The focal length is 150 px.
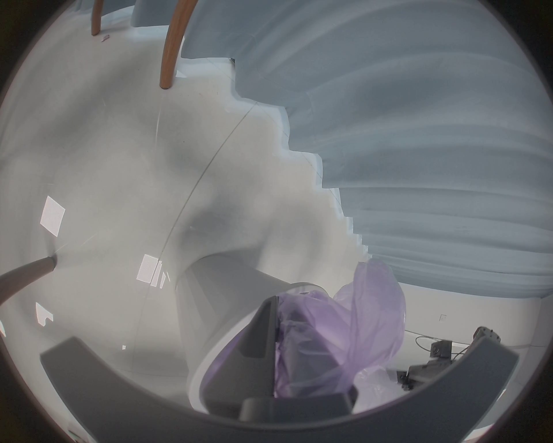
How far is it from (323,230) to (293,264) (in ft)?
0.655

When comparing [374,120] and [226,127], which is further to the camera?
[226,127]

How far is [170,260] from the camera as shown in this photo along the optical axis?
0.843 feet

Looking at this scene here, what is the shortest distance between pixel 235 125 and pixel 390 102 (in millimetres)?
342

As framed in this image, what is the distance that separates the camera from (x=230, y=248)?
0.347 m

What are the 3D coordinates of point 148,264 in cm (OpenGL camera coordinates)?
(-24.8, -8.3, -22.7)

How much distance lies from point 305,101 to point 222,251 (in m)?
0.428

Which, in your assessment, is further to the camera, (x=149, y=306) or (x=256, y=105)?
(x=256, y=105)

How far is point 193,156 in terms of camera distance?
10.59 inches

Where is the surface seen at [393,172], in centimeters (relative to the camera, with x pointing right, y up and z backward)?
(32.5, 13.5, -33.8)

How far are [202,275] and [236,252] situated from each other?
0.158 metres

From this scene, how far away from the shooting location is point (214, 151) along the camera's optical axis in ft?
0.974

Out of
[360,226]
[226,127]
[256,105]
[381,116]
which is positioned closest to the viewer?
[381,116]

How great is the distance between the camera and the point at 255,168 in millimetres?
371

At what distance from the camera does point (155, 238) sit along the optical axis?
0.774 feet

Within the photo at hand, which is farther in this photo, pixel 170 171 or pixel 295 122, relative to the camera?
pixel 295 122

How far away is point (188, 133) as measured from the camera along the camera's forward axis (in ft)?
0.832

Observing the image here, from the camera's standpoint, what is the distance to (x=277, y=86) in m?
0.259

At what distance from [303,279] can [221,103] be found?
628 millimetres

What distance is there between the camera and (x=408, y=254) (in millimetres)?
745

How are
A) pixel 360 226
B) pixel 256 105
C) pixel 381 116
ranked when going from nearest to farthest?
1. pixel 381 116
2. pixel 256 105
3. pixel 360 226

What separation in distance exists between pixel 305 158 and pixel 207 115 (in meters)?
0.340

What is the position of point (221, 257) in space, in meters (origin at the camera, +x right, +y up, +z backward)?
(-0.123, -0.080, -0.318)
